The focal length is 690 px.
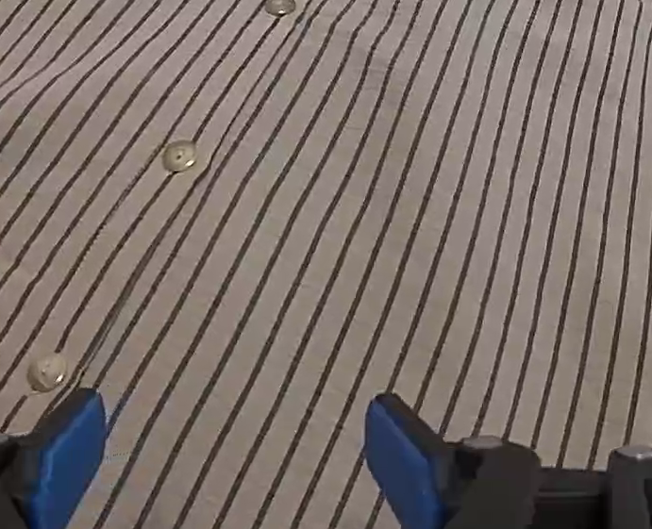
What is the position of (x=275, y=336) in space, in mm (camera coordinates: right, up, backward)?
(-18, -25, -250)

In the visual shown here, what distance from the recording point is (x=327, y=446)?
0.235 metres

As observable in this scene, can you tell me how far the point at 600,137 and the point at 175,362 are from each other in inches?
8.74

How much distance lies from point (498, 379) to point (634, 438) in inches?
2.40

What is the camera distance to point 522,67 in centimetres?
33.3

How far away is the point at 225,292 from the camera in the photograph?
0.254 metres

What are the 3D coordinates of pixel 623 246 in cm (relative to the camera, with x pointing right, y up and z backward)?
(13.0, 0.7, -29.1)

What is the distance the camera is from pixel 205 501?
220 mm

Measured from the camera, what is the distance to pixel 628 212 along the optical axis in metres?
0.300

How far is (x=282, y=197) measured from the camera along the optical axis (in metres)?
0.277

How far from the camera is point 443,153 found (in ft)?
0.975

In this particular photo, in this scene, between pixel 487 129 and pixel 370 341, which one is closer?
pixel 370 341

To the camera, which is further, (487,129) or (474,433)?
(487,129)

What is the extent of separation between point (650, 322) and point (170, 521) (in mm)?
202

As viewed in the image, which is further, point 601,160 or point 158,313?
point 601,160

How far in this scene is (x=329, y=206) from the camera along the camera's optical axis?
0.916ft

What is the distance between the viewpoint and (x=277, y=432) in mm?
235

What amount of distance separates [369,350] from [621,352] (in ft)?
0.340

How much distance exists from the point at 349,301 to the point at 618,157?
0.155 meters

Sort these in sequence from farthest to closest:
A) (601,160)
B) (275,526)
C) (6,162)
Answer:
(601,160) > (6,162) > (275,526)

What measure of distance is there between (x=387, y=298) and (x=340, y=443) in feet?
0.190

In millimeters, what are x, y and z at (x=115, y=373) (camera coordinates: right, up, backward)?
(-71, -38, -233)

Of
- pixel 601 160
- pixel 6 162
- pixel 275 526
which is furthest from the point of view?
pixel 601 160
